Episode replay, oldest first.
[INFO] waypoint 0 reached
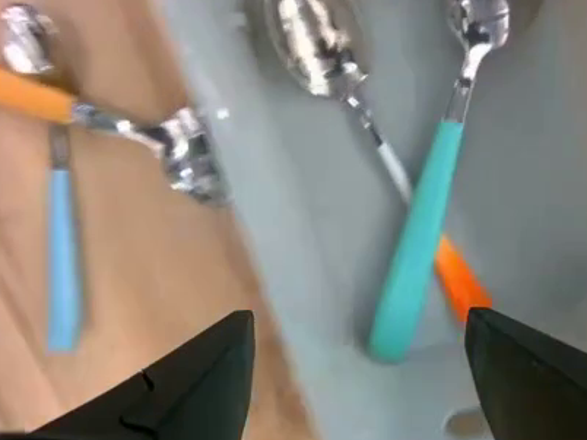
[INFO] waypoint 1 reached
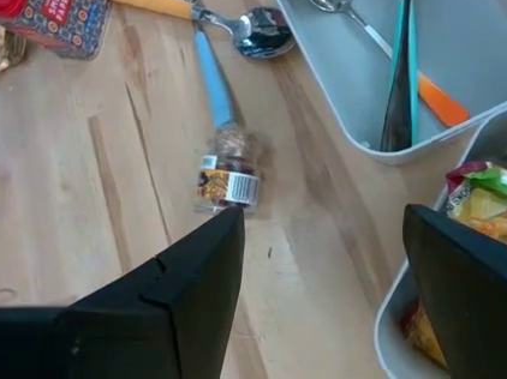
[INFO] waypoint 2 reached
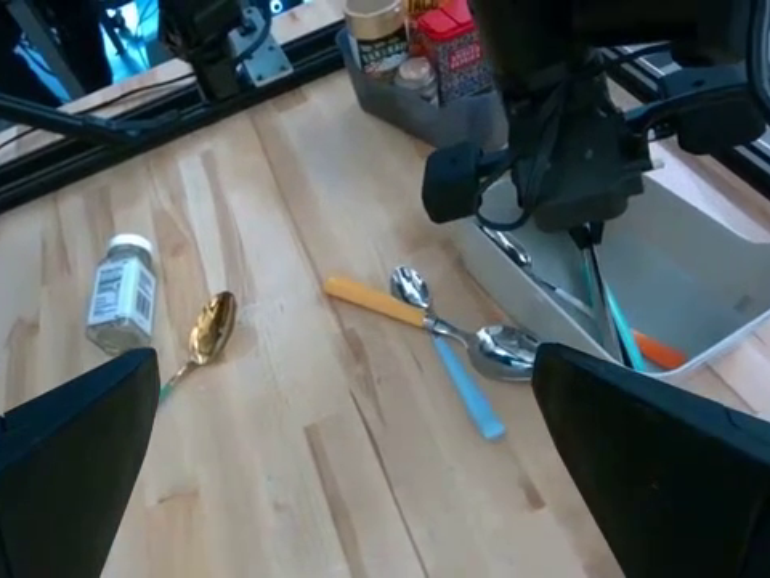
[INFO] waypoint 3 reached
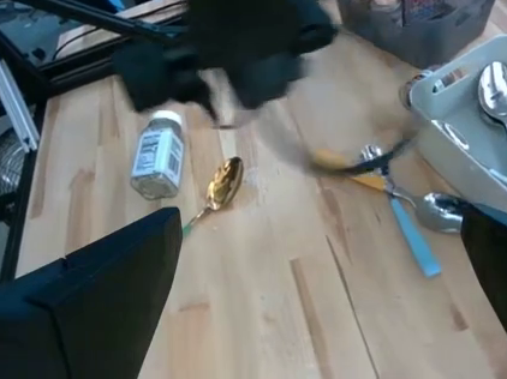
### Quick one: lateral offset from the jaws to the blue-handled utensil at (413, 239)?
right: 10.1 cm

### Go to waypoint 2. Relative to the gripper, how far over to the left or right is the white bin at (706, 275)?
right: 26.6 cm

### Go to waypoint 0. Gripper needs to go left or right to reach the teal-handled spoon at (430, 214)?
right

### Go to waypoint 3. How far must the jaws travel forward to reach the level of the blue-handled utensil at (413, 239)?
22.6 cm

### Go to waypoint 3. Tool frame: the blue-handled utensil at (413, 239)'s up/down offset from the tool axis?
down: 14.5 cm

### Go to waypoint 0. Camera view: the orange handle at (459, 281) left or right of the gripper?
right

